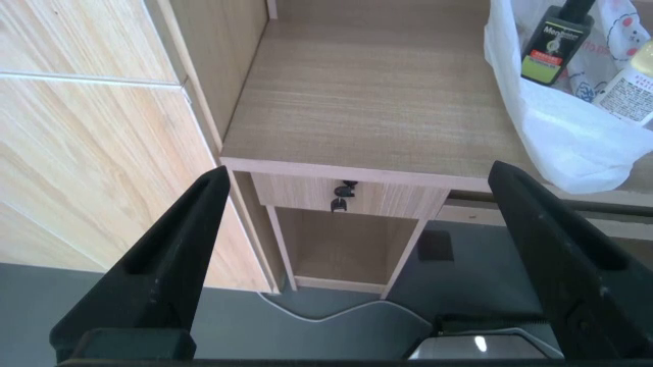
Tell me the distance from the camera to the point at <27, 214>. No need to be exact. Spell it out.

Six hundred fifty-nine millimetres

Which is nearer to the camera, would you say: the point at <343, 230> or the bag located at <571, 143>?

The bag located at <571, 143>

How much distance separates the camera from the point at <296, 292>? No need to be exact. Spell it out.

One thousand forty-four millimetres

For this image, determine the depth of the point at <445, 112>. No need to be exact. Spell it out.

Four hundred seventy-nine millimetres

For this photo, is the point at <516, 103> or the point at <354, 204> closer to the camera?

The point at <516, 103>

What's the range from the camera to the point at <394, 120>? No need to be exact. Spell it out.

Four hundred sixty-eight millimetres

